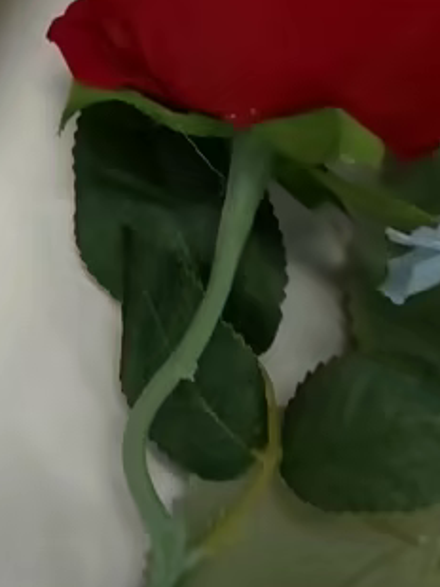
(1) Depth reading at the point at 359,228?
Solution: Approx. 16.9cm.
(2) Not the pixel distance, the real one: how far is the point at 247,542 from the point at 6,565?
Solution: Approx. 5.2cm.
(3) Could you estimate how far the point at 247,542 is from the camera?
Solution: Approx. 16.7cm.
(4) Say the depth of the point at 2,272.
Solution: Approx. 15.6cm.
